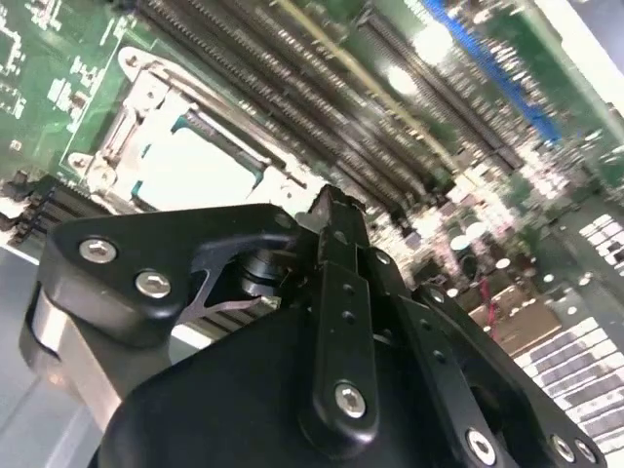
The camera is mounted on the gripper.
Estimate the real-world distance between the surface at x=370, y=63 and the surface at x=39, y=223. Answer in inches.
6.8 inches
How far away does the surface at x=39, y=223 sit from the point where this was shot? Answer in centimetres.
18.8 centimetres
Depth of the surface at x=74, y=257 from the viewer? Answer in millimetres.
67 millimetres
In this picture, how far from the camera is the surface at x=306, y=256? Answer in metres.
0.113 metres
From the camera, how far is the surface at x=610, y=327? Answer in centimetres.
15.8 centimetres
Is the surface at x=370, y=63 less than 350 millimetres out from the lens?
yes
